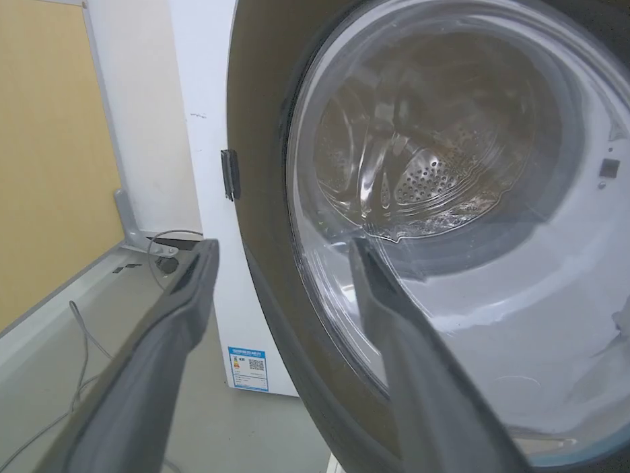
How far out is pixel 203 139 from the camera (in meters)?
0.40

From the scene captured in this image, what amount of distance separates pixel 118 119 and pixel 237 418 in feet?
2.93

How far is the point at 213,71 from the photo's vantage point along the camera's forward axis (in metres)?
0.36

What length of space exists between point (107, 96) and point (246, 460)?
3.295ft

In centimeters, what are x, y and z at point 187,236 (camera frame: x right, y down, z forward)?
(-44.8, 0.0, 111.2)

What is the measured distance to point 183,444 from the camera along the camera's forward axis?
56.7 centimetres

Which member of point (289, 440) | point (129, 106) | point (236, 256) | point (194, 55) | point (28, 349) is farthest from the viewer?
point (129, 106)

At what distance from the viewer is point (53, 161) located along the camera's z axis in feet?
2.52

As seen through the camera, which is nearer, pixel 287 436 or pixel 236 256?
pixel 236 256

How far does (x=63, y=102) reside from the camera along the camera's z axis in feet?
2.54

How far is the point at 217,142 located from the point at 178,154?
2.195ft

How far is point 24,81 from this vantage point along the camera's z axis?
66.9 cm

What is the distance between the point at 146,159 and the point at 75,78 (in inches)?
11.16

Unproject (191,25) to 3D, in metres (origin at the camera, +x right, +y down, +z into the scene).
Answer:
(-0.138, -0.235, 0.346)

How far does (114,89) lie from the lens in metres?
0.90

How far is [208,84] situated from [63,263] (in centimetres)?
76.7

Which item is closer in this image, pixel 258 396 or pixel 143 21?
pixel 258 396

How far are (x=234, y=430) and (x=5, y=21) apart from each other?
964 mm

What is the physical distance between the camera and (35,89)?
695 mm

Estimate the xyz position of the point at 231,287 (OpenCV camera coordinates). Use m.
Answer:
(-0.132, 0.080, 0.509)

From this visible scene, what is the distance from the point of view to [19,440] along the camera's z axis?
55.3cm

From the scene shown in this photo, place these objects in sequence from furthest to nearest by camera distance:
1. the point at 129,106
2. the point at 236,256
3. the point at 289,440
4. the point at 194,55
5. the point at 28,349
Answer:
the point at 129,106
the point at 28,349
the point at 289,440
the point at 236,256
the point at 194,55
